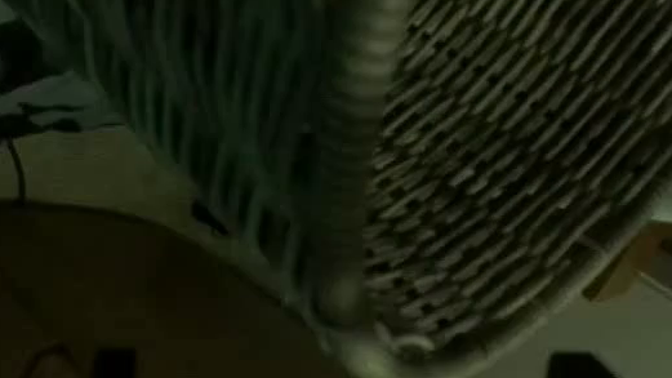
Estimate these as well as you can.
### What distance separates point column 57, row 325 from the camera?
The depth is 56.2 in.

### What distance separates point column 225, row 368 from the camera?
The depth is 58.0 in.

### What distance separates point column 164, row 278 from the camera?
The depth is 67.4 in.

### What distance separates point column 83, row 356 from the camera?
The depth is 55.2 in.

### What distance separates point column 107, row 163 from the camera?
The depth is 68.8 in.

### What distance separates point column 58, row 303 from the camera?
The depth is 57.0 in.

